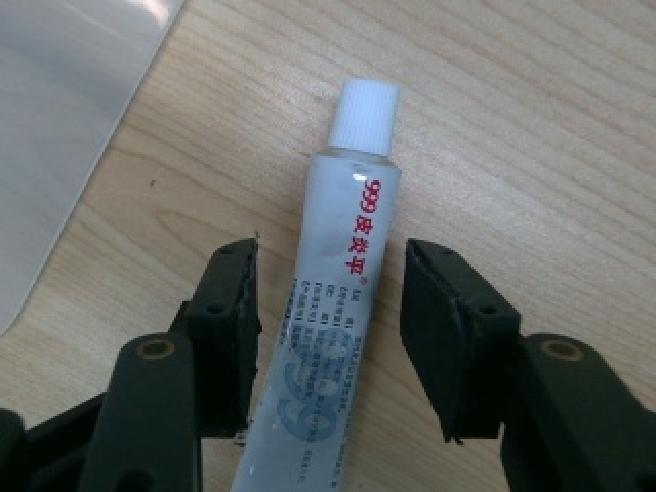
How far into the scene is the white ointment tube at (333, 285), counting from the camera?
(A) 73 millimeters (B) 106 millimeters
B
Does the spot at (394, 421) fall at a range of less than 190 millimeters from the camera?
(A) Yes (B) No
A
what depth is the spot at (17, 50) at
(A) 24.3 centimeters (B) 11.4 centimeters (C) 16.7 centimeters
B
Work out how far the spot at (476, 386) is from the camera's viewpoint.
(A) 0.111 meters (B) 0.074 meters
B
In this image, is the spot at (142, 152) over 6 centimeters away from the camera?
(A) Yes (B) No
A
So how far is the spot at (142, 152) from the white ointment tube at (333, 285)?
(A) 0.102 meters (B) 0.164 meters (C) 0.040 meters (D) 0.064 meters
D
